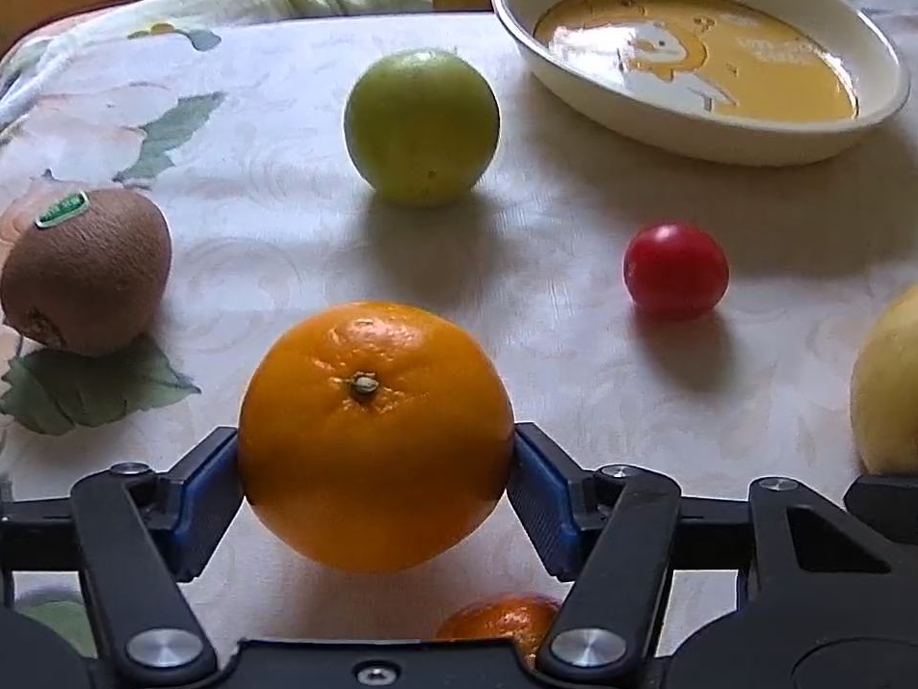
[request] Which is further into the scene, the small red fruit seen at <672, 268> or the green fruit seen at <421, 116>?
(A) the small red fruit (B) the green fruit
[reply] (B)
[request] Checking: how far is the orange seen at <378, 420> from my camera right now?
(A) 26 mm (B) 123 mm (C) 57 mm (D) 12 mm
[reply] (B)
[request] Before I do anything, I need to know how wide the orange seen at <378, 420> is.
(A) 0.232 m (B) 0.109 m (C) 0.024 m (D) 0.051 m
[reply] (D)
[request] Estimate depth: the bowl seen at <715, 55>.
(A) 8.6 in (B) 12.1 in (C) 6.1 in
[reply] (B)
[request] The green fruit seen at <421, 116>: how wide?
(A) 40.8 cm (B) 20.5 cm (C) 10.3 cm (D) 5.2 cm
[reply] (D)
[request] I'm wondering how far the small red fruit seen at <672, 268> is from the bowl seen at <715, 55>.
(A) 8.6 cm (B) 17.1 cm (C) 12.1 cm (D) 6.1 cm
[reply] (B)
